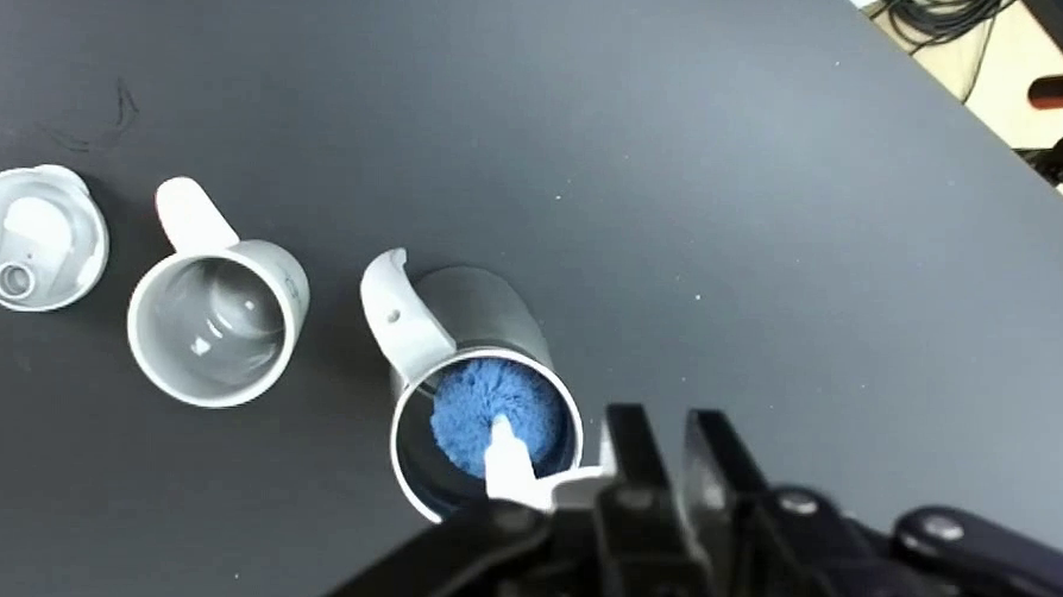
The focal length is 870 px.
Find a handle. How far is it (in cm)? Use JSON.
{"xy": [199, 231], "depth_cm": 47.0}
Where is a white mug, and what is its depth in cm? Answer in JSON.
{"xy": [219, 299], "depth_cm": 57.1}
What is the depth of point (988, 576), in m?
0.111
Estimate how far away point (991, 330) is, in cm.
63.9
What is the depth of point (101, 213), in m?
0.555
